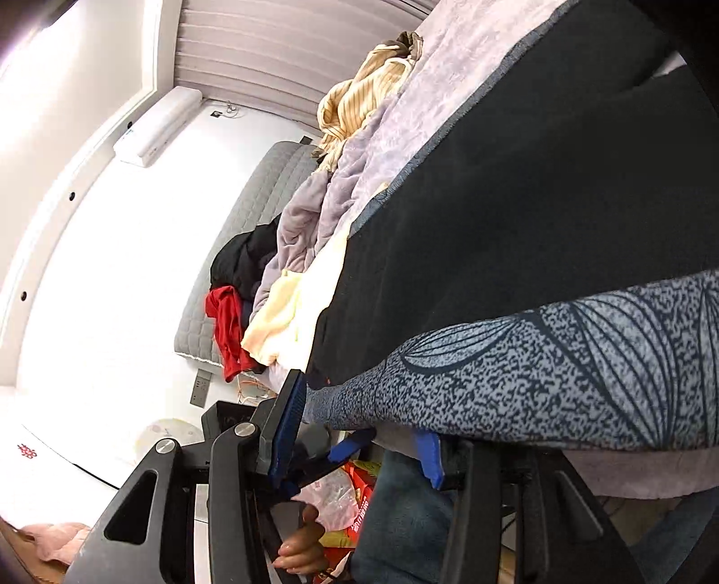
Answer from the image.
How far apart are the spot at [229, 450] and the spot at [282, 303] in real space, point to point? Answer in meters.
0.771 m

Depth estimate for the spot at [409, 97], please. Answer in meters.
0.475 m

The spot at [442, 178] is it farther from camera than the spot at [130, 375]? Write 1 for yes and 0 for no.
0

From the spot at [442, 178], how far is the spot at [435, 147]? Answer in meters.
0.076 m

What's the camera depth reading for the spot at [144, 206]? Answer in meters.
1.405 m

Between the spot at [282, 303] and the spot at [435, 147], what's closest to the camera?
the spot at [435, 147]

